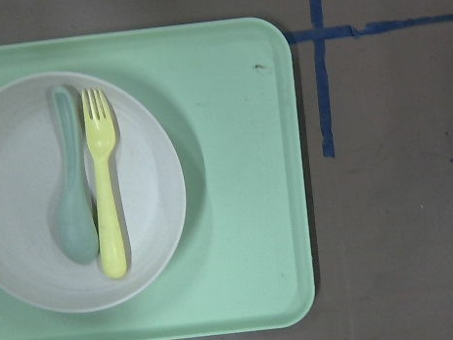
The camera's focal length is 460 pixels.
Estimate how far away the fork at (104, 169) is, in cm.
39.2
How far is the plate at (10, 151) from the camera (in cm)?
39.1
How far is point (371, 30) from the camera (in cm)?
39.0
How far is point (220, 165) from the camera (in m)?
0.402
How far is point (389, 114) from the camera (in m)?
0.399
